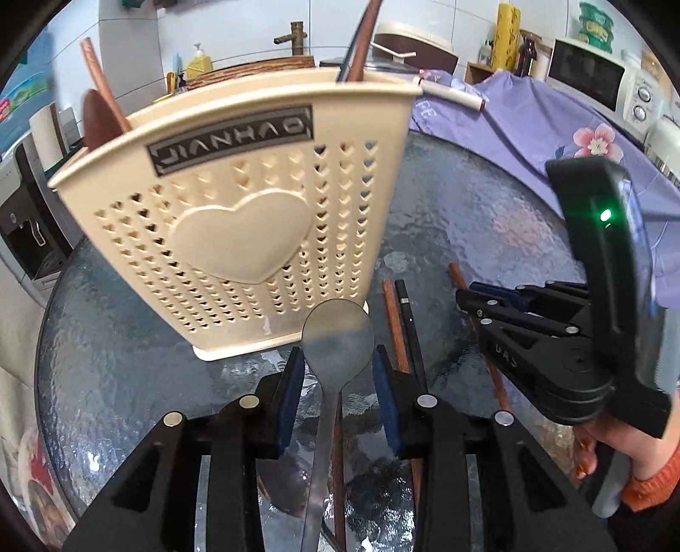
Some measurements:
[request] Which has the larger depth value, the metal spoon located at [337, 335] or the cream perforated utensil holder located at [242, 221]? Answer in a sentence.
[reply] My answer is the metal spoon.
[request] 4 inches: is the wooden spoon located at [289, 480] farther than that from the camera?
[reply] Yes.
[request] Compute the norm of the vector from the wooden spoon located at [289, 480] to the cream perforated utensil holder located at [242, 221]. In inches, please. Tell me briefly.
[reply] Approximately 5.7 inches.
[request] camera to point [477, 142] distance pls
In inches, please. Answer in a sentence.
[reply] It's roughly 20.7 inches from the lens.
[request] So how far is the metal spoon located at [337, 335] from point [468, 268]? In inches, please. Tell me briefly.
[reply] 6.3 inches or so.
